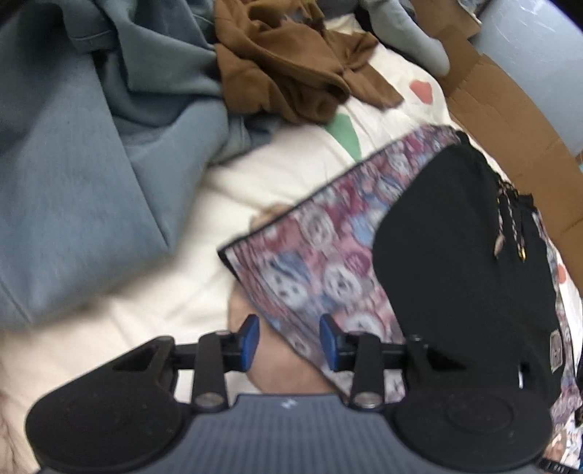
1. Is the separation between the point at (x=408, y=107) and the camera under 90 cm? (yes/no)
yes
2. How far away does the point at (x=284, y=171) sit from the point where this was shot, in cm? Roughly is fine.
25 cm
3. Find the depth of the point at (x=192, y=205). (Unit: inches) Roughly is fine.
9 in
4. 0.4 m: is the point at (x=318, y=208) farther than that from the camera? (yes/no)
no
